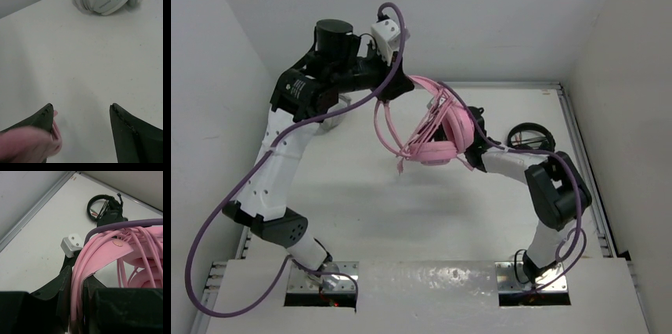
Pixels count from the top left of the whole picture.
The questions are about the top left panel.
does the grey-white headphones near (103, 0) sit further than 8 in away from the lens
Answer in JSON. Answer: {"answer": true}
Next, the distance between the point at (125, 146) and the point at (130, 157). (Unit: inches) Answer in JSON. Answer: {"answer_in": 0.4}
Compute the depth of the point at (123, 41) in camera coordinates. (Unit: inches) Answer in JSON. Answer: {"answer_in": 15.5}
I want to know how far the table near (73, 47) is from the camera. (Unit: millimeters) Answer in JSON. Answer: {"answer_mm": 413}
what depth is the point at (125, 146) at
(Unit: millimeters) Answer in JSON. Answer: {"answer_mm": 96}
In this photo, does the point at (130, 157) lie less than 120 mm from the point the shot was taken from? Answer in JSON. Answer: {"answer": true}
